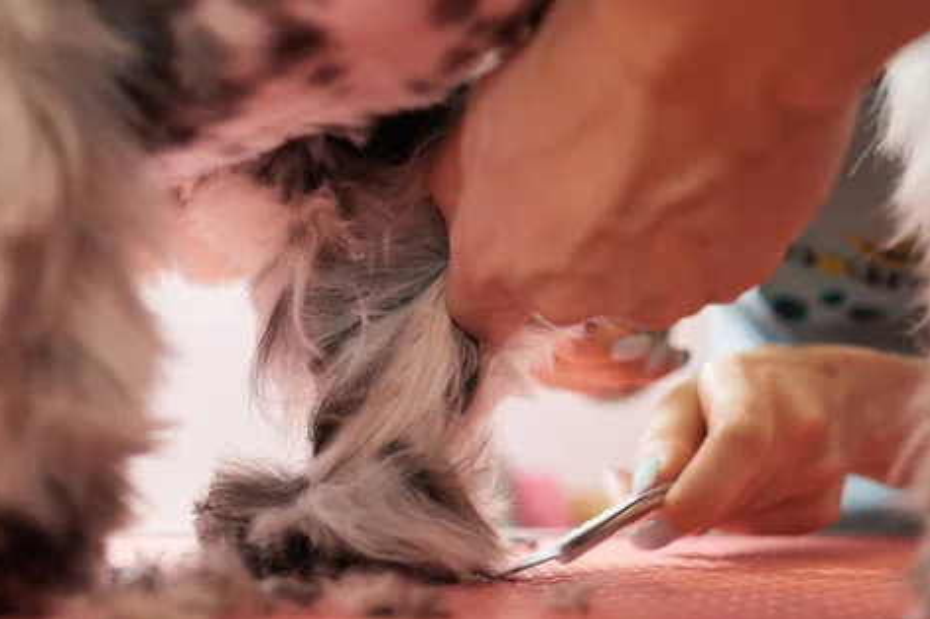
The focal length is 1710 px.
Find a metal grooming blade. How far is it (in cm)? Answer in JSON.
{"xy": [594, 531], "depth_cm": 48.8}
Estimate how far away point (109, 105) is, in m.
0.371
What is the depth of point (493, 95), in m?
0.411
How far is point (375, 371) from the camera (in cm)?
45.3
